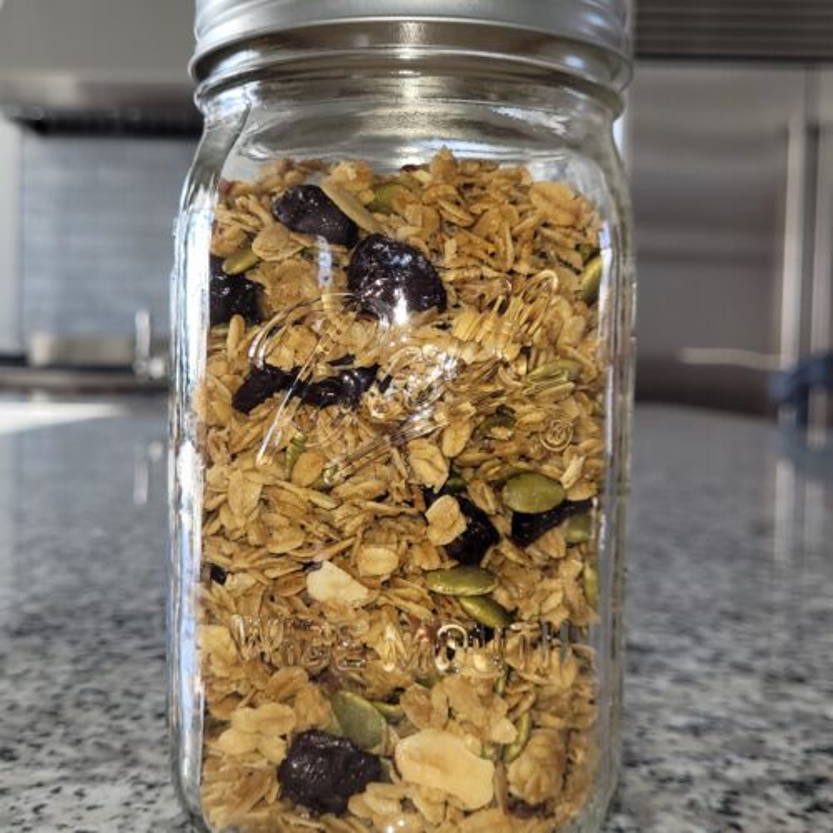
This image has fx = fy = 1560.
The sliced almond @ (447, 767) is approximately one centimetre in width.
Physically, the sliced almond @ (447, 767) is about two centimetres in length.
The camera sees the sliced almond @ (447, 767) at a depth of thirty-two centimetres.
